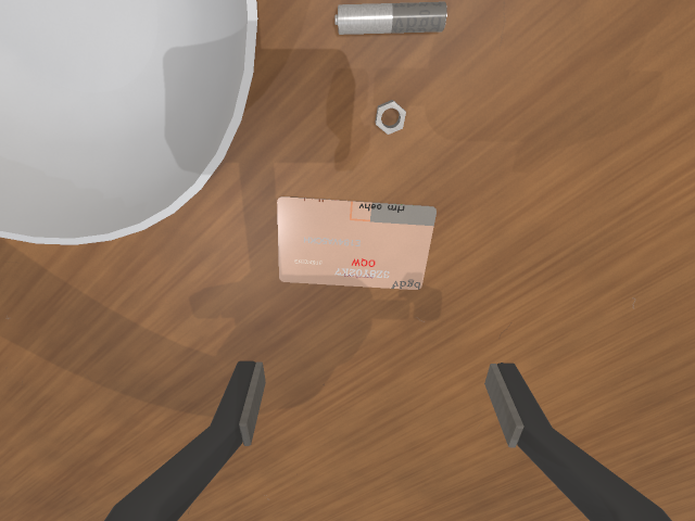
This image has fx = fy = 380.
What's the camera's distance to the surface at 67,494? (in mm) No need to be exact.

343

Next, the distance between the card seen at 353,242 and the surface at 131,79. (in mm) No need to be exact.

131

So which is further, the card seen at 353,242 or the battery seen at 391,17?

card

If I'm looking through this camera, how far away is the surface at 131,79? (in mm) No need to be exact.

170

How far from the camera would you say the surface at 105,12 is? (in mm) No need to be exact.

158

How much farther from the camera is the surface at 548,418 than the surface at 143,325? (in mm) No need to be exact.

43

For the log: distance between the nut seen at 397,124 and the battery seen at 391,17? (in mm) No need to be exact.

42

